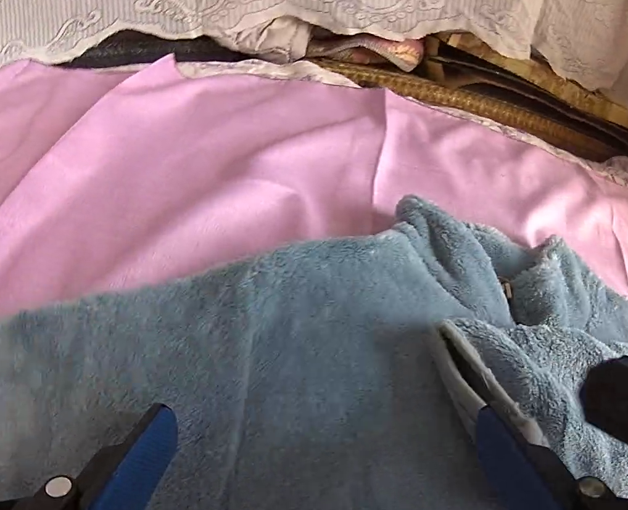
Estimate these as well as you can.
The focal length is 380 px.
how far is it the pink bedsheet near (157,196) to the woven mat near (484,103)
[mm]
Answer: Best guess: 482 mm.
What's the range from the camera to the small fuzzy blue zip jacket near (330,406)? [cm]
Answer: I'd say 13.0 cm.
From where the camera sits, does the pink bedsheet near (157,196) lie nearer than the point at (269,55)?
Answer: yes
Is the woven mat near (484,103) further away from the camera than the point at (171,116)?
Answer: yes
